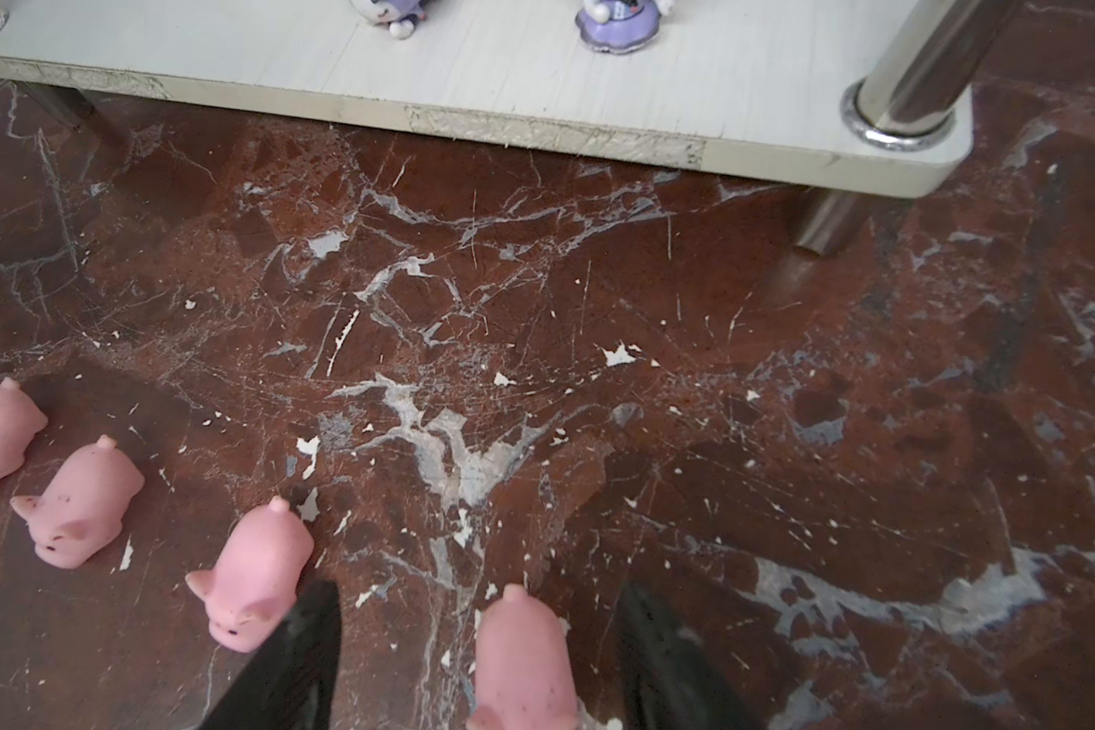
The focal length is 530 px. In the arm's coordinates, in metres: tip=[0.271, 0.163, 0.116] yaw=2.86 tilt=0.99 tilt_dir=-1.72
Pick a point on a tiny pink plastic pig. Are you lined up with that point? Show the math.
Tiny pink plastic pig: pixel (524, 675)
Going straight down, the gripper lands at: (521, 610)
Offset right in the picture ≈ 0.000 m
Offset up in the picture ≈ -0.016 m
Picture right, in the arm's axes = (cos(yaw), sin(yaw)) = (cos(2.86), sin(2.86)) = (-0.961, 0.278)
Picture up, in the arm's axes = (-sin(yaw), cos(yaw)) = (-0.278, -0.961)
Move = offset right × picture right + offset up × picture up = 0.000 × (-0.961, 0.278) + (-0.016) × (-0.278, -0.961) = (0.004, 0.015) m
Goal = tip + move = (0.271, 0.163) + (0.004, 0.015) = (0.275, 0.178) m
Length of the move = √(0.004² + 0.015²) = 0.016 m
Lined up (within 0.02 m)? 0.016 < 0.02, so yes
